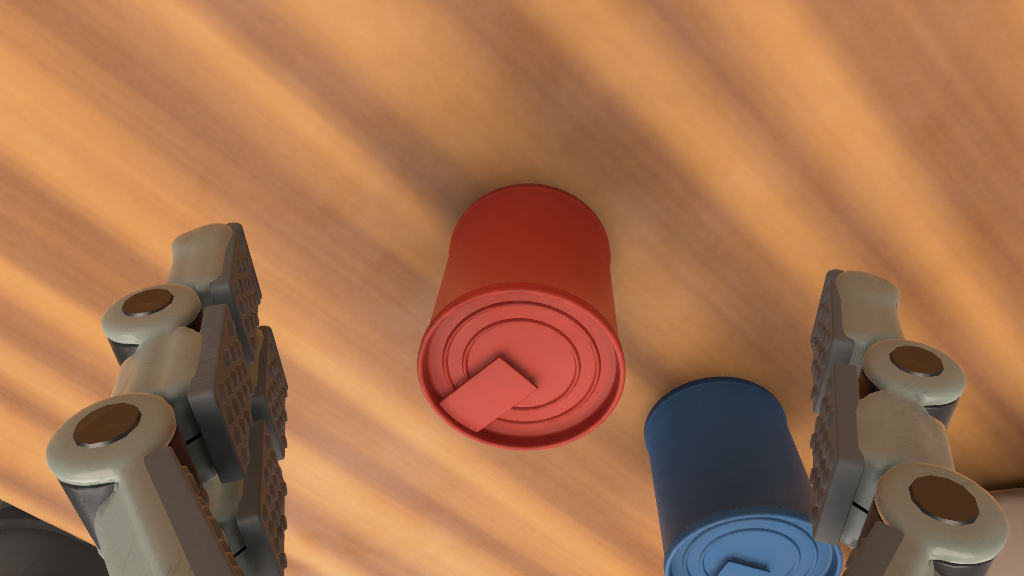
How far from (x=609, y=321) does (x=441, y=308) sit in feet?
0.134

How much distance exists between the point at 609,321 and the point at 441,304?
4.1 centimetres

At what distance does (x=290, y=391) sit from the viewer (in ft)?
0.830

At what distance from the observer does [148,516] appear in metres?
0.074

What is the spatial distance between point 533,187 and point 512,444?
7.5 centimetres

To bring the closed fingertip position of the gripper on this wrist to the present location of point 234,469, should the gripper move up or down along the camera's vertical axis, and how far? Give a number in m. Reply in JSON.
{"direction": "down", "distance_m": 0.023}

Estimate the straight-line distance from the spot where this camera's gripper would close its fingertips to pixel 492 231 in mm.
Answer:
41

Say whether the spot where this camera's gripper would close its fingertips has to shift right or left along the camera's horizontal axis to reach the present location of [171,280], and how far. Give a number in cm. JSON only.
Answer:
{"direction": "left", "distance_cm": 6.6}

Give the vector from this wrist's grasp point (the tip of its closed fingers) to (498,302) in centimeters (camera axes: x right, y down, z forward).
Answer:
(-0.8, -0.1, 1.3)

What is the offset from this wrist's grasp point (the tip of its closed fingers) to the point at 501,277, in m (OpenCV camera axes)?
(-0.008, -0.007, 0.012)

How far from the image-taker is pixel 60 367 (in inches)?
9.98

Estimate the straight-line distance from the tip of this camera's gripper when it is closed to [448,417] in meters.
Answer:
0.047

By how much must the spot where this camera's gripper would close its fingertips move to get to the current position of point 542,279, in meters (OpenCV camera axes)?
(0.002, -0.006, 0.011)

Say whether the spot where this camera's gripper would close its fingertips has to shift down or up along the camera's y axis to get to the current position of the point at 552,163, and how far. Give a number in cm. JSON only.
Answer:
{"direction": "up", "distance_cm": 4.1}

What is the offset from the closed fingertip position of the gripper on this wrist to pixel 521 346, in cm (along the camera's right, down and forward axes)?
(-0.3, 1.0, 1.9)

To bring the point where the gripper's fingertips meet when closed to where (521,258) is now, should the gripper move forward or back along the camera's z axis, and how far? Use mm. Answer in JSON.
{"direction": "forward", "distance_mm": 19}

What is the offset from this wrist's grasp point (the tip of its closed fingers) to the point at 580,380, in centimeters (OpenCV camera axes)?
(1.2, 1.9, 2.4)

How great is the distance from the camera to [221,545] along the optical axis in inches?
2.81

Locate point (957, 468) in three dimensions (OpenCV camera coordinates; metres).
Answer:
(0.169, 0.069, 0.254)

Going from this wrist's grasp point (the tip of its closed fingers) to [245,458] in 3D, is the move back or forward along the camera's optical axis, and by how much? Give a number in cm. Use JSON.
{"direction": "back", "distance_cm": 4.4}
